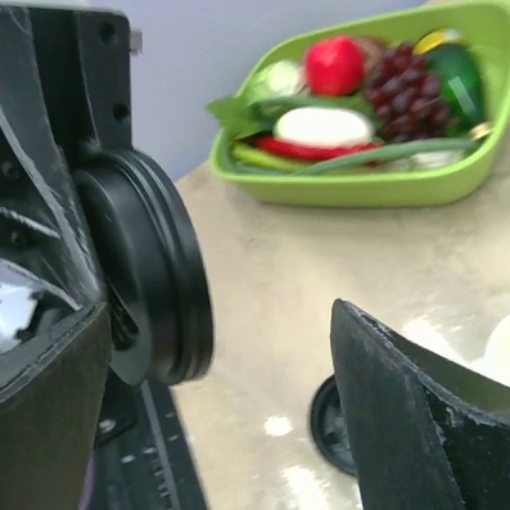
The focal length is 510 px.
distance from fingertips to the lid at (329, 429) (mm): 347
